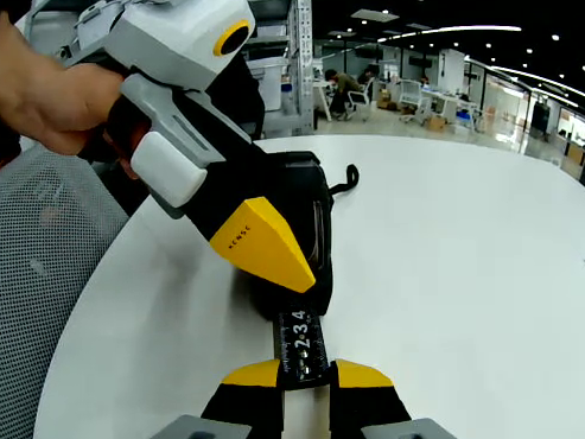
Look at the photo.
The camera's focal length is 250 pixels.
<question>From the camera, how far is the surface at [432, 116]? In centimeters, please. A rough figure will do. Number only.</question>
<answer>334</answer>
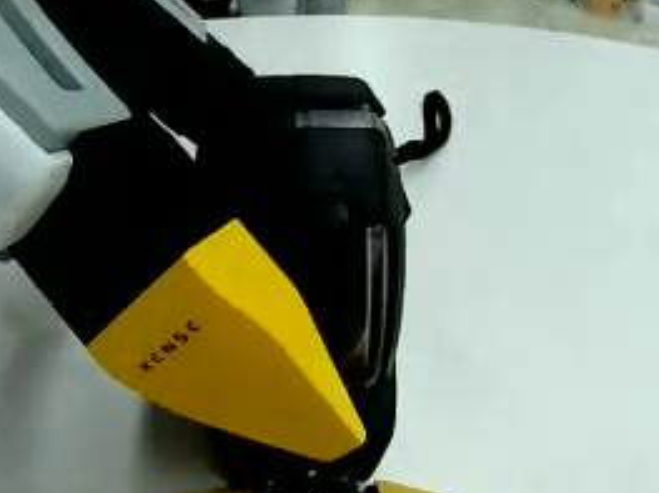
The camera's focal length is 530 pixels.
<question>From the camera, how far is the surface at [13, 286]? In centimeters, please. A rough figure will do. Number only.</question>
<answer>18</answer>
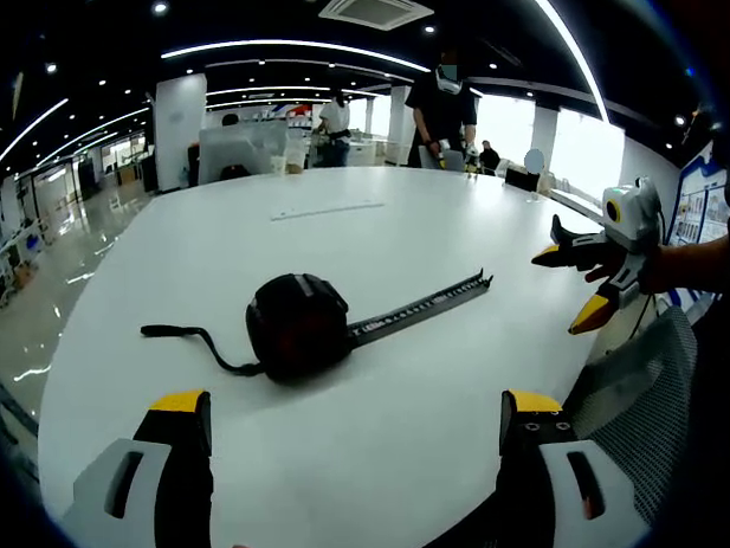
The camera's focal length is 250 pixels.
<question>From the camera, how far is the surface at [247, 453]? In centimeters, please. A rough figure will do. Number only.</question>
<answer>14</answer>
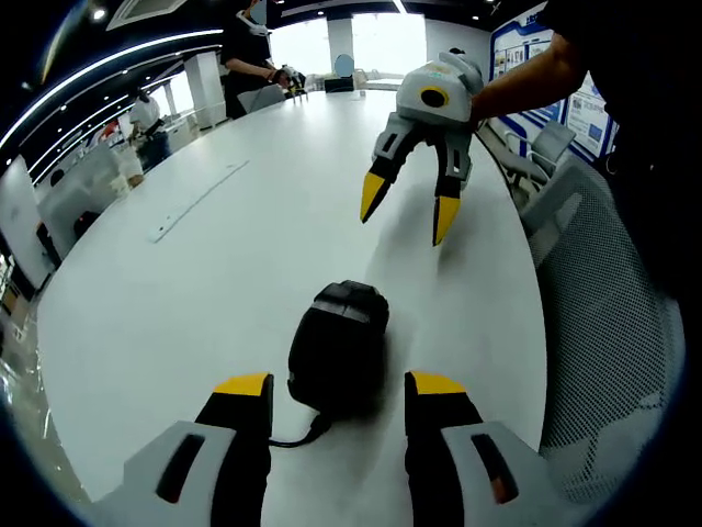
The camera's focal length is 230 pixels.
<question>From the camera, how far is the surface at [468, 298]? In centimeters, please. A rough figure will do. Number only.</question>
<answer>22</answer>
